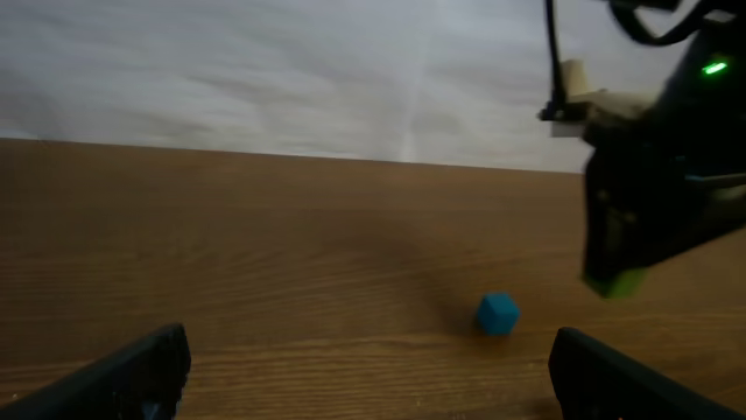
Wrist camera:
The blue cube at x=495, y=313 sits twenty-eight centimetres from the gripper's fingertips.
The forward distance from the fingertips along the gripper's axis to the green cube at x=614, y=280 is fourteen centimetres.
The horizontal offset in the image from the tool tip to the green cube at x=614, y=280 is sixteen centimetres to the right.
